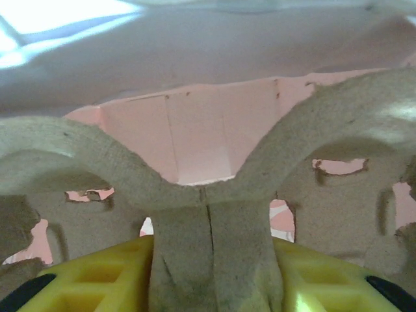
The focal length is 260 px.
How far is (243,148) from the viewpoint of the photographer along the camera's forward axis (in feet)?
1.070

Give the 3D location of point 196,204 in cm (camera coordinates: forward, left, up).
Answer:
(6.8, 0.3, -1.3)

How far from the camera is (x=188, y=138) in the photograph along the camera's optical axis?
31.9cm

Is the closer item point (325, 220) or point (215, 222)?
point (215, 222)

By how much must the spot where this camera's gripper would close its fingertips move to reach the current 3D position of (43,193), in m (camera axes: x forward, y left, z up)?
(0.007, 0.067, 0.019)

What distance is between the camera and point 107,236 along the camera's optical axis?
10.1 cm

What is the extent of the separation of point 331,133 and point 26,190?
105 millimetres

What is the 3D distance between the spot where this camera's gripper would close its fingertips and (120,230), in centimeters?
3.6

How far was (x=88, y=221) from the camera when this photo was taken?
0.101m

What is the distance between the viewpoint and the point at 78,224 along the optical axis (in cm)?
10.1

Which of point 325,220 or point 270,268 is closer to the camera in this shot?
point 270,268

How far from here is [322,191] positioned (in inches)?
3.63

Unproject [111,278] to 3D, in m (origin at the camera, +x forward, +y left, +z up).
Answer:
(0.074, 0.028, -0.036)

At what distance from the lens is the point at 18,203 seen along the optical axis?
99mm

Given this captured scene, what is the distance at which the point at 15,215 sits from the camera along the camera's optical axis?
0.099 meters

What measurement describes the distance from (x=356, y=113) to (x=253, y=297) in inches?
2.06

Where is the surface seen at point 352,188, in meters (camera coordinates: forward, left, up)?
(0.092, -0.053, -0.012)

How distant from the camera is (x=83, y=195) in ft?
0.334

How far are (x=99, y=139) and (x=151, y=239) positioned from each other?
37mm

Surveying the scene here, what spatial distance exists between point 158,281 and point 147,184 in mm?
24

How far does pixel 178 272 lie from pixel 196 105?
0.878 feet

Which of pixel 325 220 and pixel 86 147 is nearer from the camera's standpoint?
pixel 86 147

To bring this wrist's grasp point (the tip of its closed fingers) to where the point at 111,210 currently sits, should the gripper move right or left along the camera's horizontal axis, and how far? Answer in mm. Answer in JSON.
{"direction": "left", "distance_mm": 38}

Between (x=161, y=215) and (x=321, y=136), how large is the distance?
4.6cm

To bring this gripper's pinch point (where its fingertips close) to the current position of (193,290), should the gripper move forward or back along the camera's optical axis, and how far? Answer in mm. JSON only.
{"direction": "back", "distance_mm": 31}
